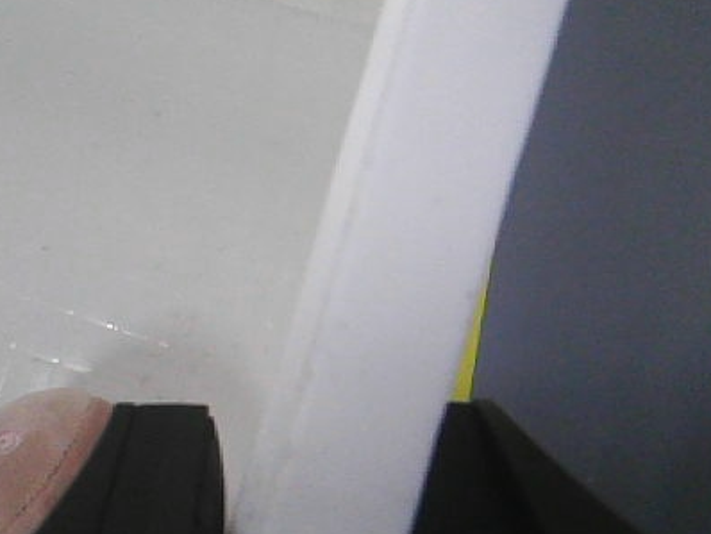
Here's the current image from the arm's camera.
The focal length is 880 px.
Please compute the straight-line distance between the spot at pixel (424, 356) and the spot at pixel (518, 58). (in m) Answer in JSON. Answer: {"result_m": 0.028}
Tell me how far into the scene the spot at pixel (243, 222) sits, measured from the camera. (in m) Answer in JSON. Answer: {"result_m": 0.403}
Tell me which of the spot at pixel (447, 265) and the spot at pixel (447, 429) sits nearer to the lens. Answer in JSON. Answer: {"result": "spot at pixel (447, 265)"}
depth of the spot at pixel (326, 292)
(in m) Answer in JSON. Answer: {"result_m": 0.078}
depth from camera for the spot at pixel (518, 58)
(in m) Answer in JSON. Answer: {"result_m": 0.080}
